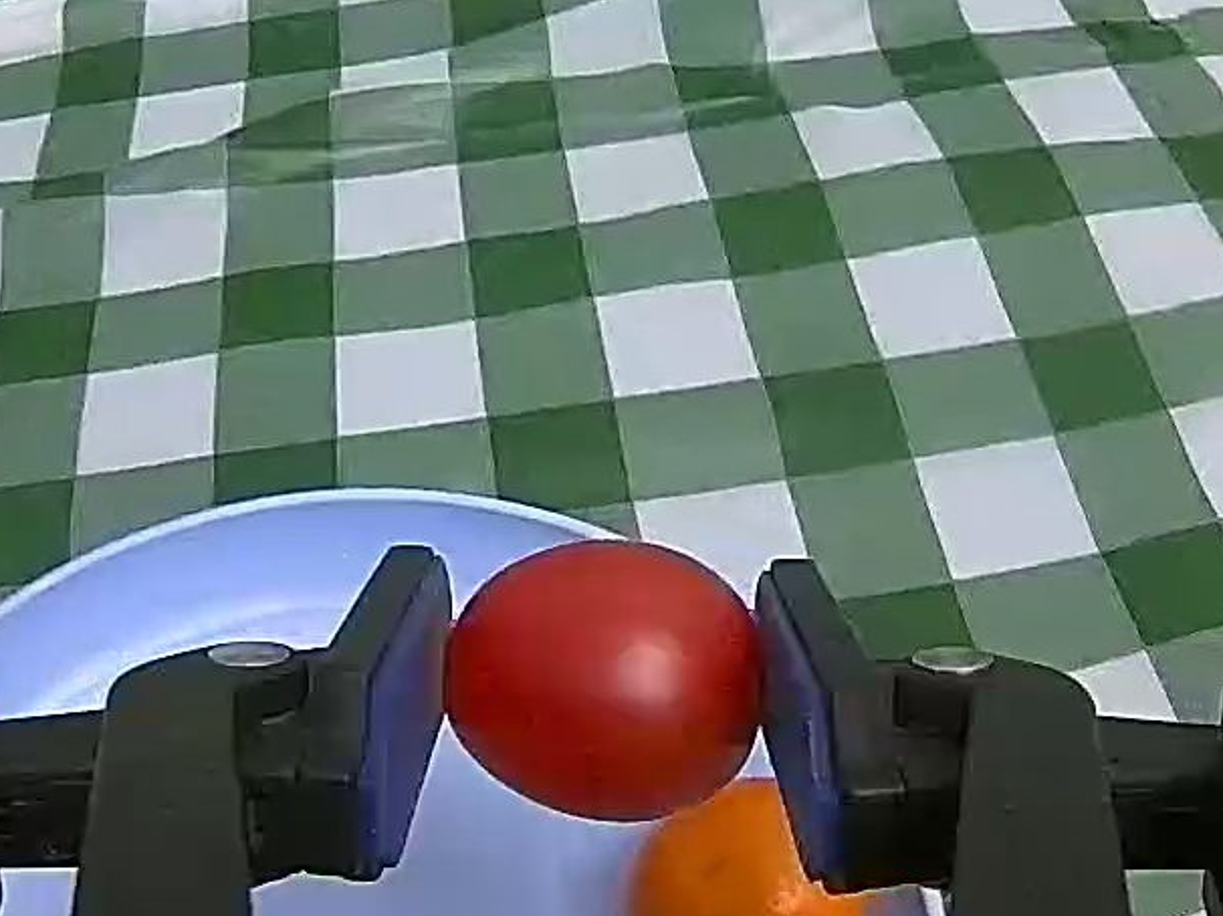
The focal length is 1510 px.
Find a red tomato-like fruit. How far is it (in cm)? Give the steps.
Location: (600, 664)
Edge pixels: (602, 543), (602, 818)
Apparent span = 818 - 543 = 275 px
Physical span ≈ 2.5 cm
Distance from the camera = focal length * physical span / apparent span = 1510 * 2.5 / 275 = 13.7 cm
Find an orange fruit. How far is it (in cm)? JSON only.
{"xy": [723, 900], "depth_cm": 21.8}
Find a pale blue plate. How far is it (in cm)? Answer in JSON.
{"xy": [499, 900], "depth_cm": 24.7}
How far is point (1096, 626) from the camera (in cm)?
29.0
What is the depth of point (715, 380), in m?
0.341
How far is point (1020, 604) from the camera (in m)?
0.295
